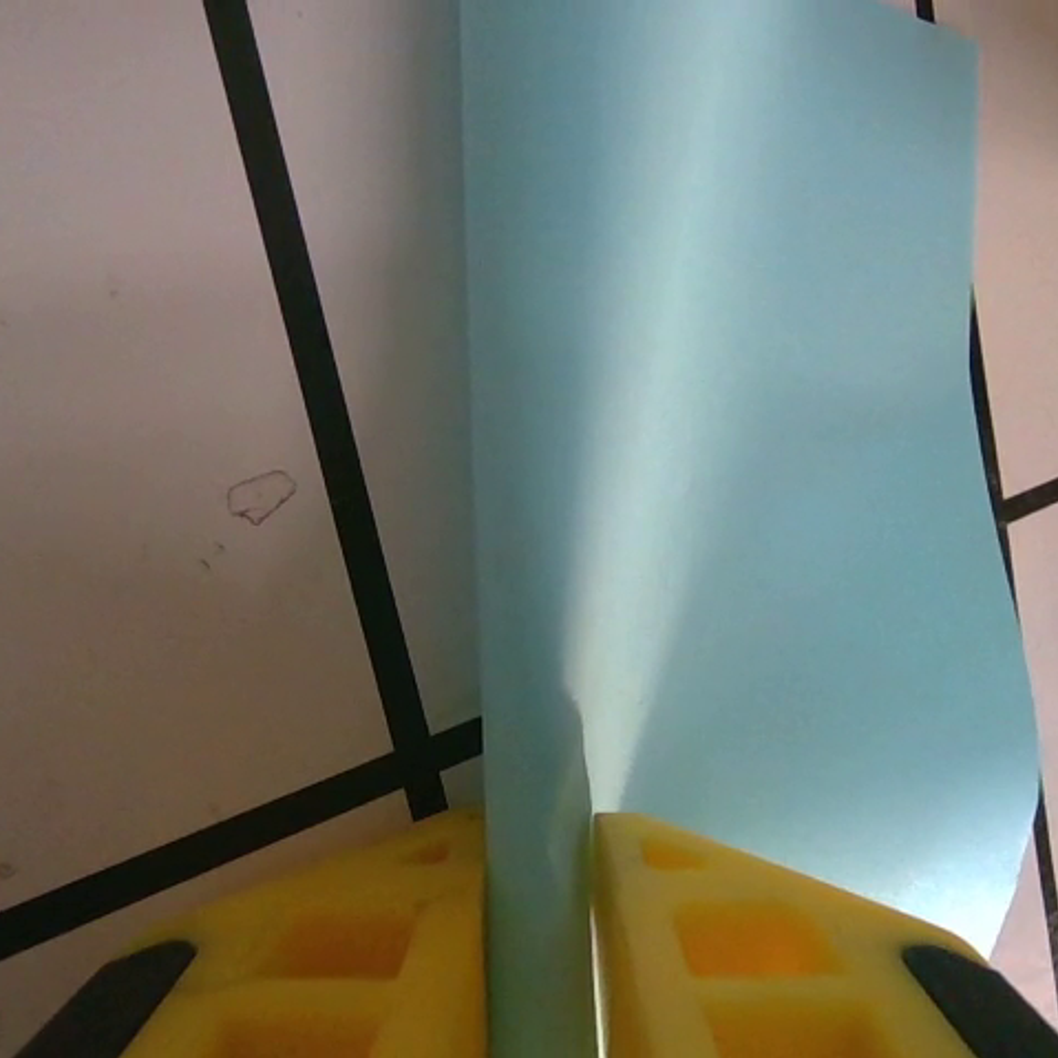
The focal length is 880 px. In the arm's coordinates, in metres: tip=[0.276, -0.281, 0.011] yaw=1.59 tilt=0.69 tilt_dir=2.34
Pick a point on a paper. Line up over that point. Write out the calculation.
Paper: at (749, 628)
Where the gripper would land: (545, 853)
Gap right in the picture ≈ 0.030 m
Gap up in the picture ≈ 0.022 m
Picture right, in the arm's axes = (cos(yaw), sin(yaw)) = (cos(1.59), sin(1.59)) = (-0.019, 1.000)
Picture up, in the arm's axes = (-sin(yaw), cos(yaw)) = (-1.000, -0.019)
Move = gap right × picture right + gap up × picture up = 0.030 × (-0.019, 1.000) + 0.022 × (-1.000, -0.019) = (-0.023, 0.030) m
Goal = tip + move = (0.276, -0.281) + (-0.023, 0.030) = (0.253, -0.251) m
Length of the move = √((-0.023)² + 0.030²) = 0.038 m
Lined up before the move (within 0.02 m)? 0.038 ≥ 0.02, so no
